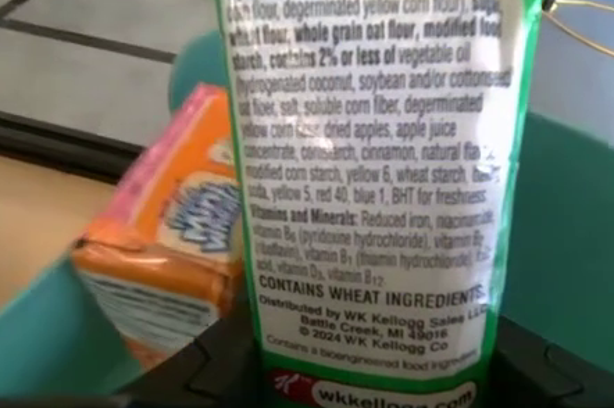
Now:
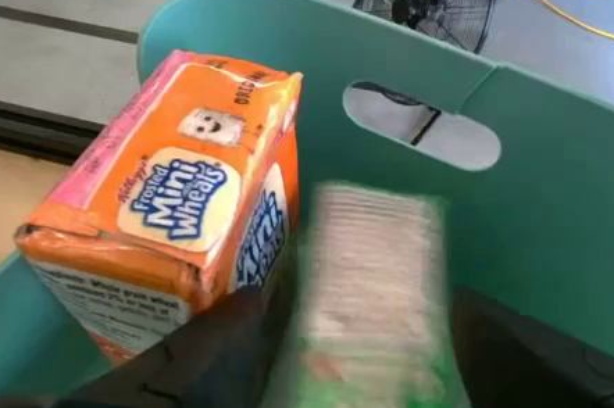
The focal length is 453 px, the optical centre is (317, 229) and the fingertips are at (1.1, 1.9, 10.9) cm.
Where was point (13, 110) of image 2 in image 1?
[43, 127]
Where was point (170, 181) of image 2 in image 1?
[201, 201]
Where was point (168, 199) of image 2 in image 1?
[201, 217]
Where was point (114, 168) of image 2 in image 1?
[154, 191]
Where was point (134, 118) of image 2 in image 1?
[168, 146]
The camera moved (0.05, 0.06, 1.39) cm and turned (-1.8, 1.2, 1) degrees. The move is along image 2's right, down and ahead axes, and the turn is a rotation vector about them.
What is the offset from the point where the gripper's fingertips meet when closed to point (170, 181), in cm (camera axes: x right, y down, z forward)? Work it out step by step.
In image 1: (201, 201)
Lens distortion: small
With the camera's turn undone = (201, 201) rotated by (1.8, -1.2, -1) degrees = (190, 189)
Shift in x = 190 - 170 = 20 px
Pixels from centre = 190 - 317 = -127 px
Depth = (focal length × move right - pixels from centre × move ahead) / shift = (453 × 0.05 - (-127) × 1.39) / 20 = (22.65 - (-176.53)) / 20 = 199.18 / 20 = 10.0 cm
Right of the camera = (x - centre x) × depth / focal length = (170 - 317) × 10.0 / 453 = -3.2 cm
Down from the camera = (y - centre y) × depth / focal length = (181 - 229) × 10.0 / 453 = -1.1 cm
From the fingertips = (right, down, depth) - fingertips = (-3.2, -1.1, 10.0) - (1.1, 1.9, 10.9) = (-4.3, -3.0, -0.9) cm
Would closing now pinch that exact spot? no
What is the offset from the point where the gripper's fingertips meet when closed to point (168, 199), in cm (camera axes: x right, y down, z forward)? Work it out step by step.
In image 1: (201, 217)
Lens distortion: small
With the camera's turn undone = (201, 217) rotated by (1.8, -1.2, -1) degrees = (190, 205)
Shift in x = 190 - 168 = 22 px
Pixels from centre = 190 - 317 = -127 px
Depth = (focal length × move right - pixels from centre × move ahead) / shift = (453 × 0.05 - (-127) × 1.39) / 22 = (22.65 - (-176.53)) / 22 = 199.18 / 22 = 9.1 cm
Right of the camera = (x - centre x) × depth / focal length = (168 - 317) × 9.1 / 453 = -3.0 cm
Down from the camera = (y - centre y) × depth / focal length = (199 - 229) × 9.1 / 453 = -0.6 cm
From the fingertips = (right, down, depth) - fingertips = (-3.0, -0.6, 9.1) - (1.1, 1.9, 10.9) = (-4.1, -2.5, -1.8) cm
Would closing now pinch that exact spot? no
